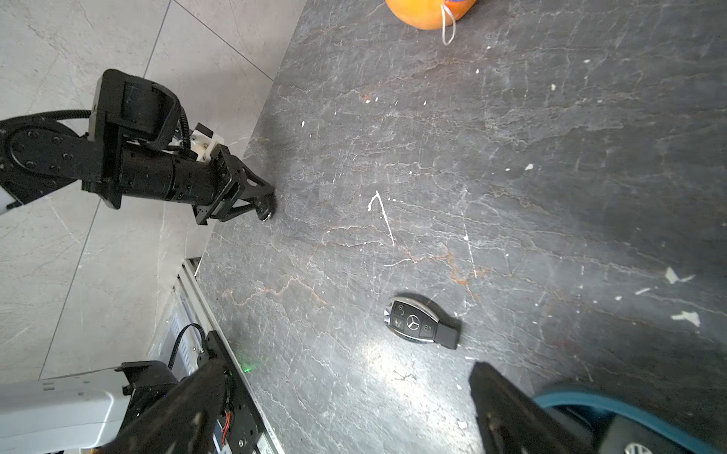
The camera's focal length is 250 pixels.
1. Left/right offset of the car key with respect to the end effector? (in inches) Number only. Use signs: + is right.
2.3
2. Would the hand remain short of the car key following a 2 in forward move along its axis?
yes
